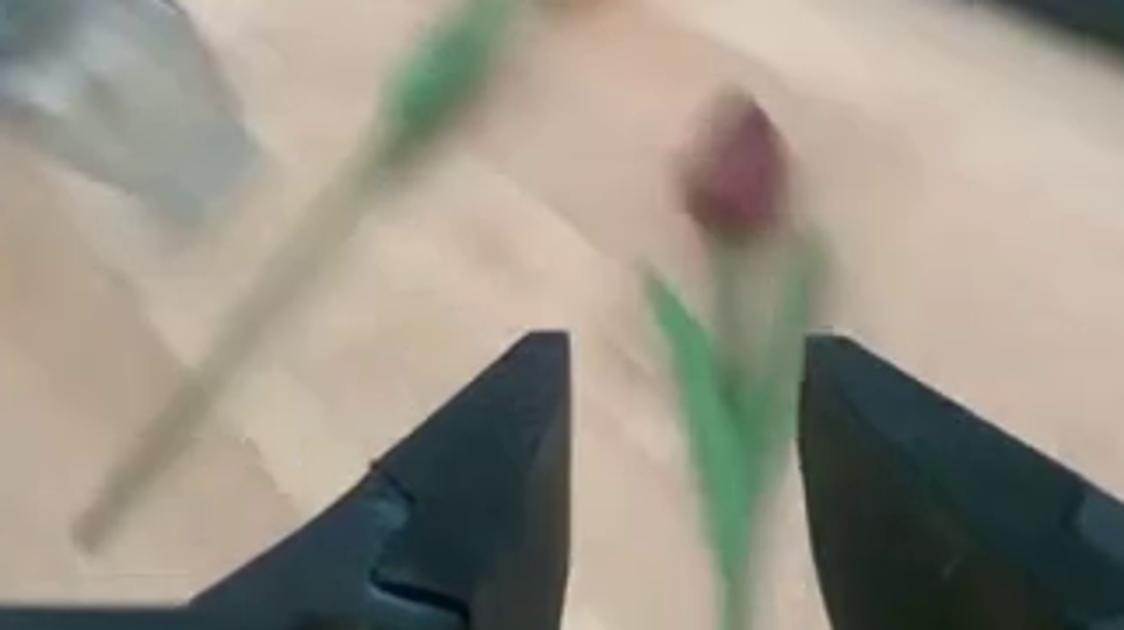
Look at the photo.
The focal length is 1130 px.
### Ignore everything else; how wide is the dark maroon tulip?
3.6 centimetres.

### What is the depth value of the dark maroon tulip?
38.1 centimetres.

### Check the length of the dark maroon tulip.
5.1 centimetres.

